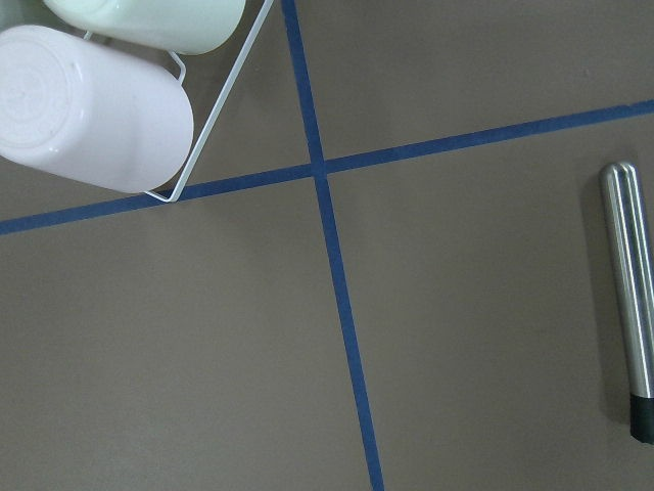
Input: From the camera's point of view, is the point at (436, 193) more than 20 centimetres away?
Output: yes
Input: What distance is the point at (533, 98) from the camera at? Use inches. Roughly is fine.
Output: about 14 inches
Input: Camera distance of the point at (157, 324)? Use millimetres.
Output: about 368 millimetres
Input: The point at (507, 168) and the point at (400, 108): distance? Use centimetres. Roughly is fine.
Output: about 9 centimetres
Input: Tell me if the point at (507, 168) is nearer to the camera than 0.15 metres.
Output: no
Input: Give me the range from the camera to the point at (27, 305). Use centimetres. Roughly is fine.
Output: about 37 centimetres
